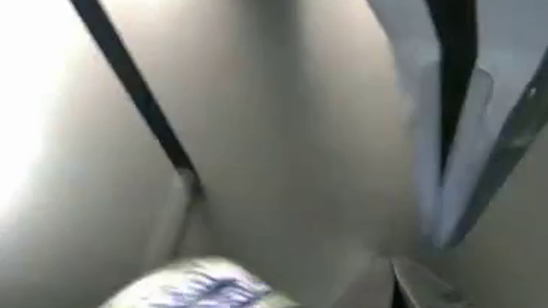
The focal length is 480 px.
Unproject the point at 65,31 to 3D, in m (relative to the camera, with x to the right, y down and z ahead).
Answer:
(-0.140, -0.082, 0.360)

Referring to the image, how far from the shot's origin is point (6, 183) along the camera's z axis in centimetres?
28.2

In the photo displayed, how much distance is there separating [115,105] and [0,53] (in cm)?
10.7

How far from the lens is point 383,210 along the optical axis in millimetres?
226

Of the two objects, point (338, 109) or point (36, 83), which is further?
point (36, 83)

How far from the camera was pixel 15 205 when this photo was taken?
0.271 metres

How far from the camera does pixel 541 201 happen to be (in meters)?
0.211

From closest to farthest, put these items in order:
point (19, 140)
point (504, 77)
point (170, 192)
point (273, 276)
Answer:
point (504, 77) < point (273, 276) < point (170, 192) < point (19, 140)

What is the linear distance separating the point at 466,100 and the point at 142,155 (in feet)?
0.661

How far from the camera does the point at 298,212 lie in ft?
0.767

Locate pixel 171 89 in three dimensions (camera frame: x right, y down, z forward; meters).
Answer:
(-0.060, -0.038, 0.305)

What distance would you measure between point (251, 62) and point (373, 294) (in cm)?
24.4

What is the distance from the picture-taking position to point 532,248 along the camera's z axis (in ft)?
0.648

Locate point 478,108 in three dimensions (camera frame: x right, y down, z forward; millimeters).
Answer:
(49, -11, 110)

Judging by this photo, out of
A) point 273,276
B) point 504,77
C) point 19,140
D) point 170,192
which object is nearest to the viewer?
point 504,77

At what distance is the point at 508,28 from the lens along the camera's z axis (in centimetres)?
10.1

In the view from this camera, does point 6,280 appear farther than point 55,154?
No

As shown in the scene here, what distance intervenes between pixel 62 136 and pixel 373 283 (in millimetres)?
255

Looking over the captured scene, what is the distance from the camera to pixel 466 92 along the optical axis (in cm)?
11.8

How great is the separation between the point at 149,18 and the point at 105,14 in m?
0.134

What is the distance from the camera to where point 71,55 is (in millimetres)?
343

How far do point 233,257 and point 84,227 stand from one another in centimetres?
8.1

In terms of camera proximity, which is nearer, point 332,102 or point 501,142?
point 501,142
